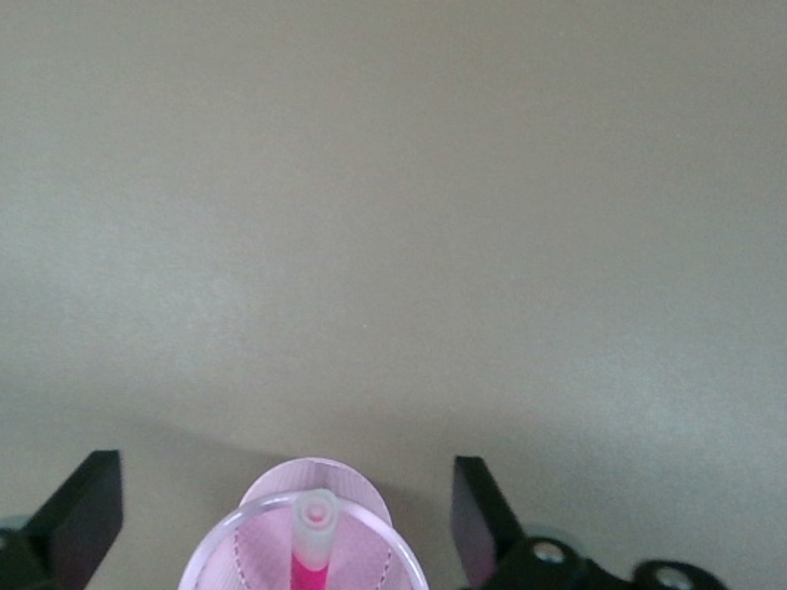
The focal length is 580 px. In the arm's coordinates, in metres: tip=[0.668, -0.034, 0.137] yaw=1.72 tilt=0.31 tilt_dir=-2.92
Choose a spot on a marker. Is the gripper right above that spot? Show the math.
Marker: at (312, 583)
Where the gripper would land: (311, 450)
Error right in the picture ≈ 0.004 m
Error up in the picture ≈ -0.043 m
Picture right, in the arm's axes = (cos(yaw), sin(yaw)) = (cos(1.72), sin(1.72)) = (-0.149, 0.989)
Picture up, in the arm's axes = (-sin(yaw), cos(yaw)) = (-0.989, -0.149)
Move = error right × picture right + error up × picture up = 0.004 × (-0.149, 0.989) + (-0.043) × (-0.989, -0.149) = (0.042, 0.010) m
New position = tip + move = (0.668, -0.034) + (0.042, 0.010) = (0.710, -0.024) m
Length of the move = √(0.042² + 0.010²) = 0.043 m
Lined up (within 0.02 m)? 0.043 ≥ 0.02, so no
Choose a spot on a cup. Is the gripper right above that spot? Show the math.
Cup: at (204, 570)
Where the gripper would land: (311, 450)
Error right in the picture ≈ -0.036 m
Error up in the picture ≈ -0.036 m
Picture right, in the arm's axes = (cos(yaw), sin(yaw)) = (cos(1.72), sin(1.72)) = (-0.149, 0.989)
Picture up, in the arm's axes = (-sin(yaw), cos(yaw)) = (-0.989, -0.149)
Move = error right × picture right + error up × picture up = -0.036 × (-0.149, 0.989) + (-0.036) × (-0.989, -0.149) = (0.041, -0.030) m
New position = tip + move = (0.668, -0.034) + (0.041, -0.030) = (0.709, -0.064) m
Length of the move = √(0.041² + (-0.030)²) = 0.051 m
Lined up (within 0.02 m)? 0.051 ≥ 0.02, so no
